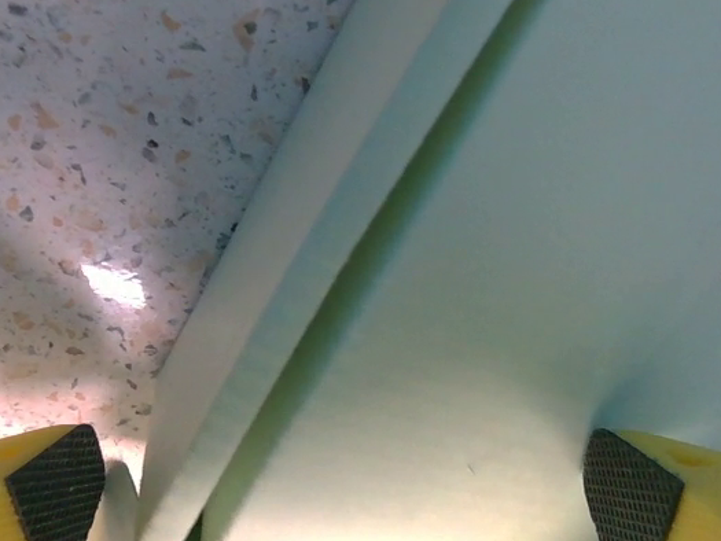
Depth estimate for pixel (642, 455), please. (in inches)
Close to 3.1 in.
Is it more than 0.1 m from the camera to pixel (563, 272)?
No.
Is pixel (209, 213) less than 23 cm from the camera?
Yes.
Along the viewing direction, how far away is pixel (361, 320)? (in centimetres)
Its depth is about 7.3 cm.
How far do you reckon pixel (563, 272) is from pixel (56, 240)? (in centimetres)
About 8.3 cm, straight-line.
